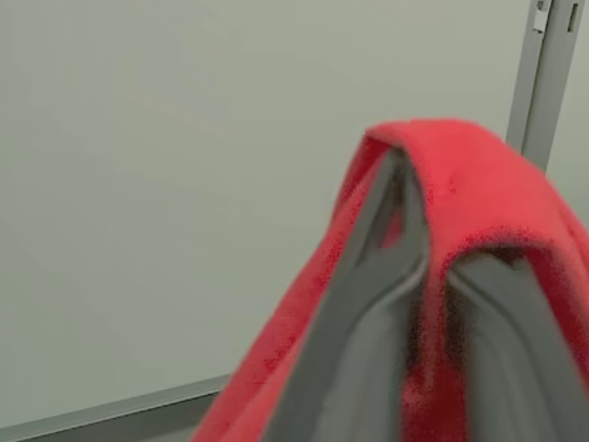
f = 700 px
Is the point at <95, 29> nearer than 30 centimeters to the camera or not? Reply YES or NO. NO
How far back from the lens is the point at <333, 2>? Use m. approximately 0.607 meters
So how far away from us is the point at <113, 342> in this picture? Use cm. approximately 69.8 centimeters
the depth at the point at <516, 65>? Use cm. approximately 71.2 centimeters
